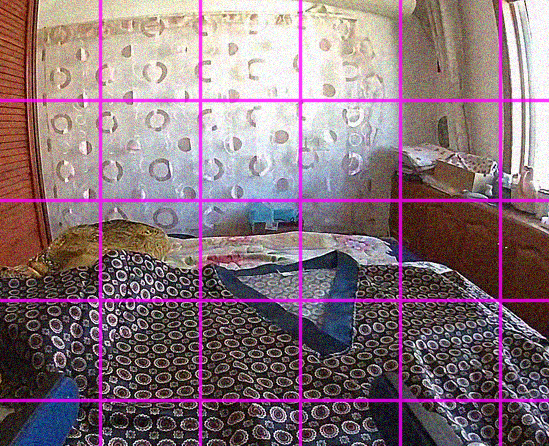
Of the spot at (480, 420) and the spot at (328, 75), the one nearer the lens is the spot at (480, 420).
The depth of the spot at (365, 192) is 2.43 m.
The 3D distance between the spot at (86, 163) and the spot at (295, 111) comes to 1.41 m.
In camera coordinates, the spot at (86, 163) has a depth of 2.03 m.
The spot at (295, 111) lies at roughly 2.24 m from the camera.
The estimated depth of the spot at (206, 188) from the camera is 2.25 m.
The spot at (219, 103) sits 2.14 m from the camera.
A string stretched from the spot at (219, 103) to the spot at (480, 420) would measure 2.19 m.
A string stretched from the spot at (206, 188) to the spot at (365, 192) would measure 1.11 m.
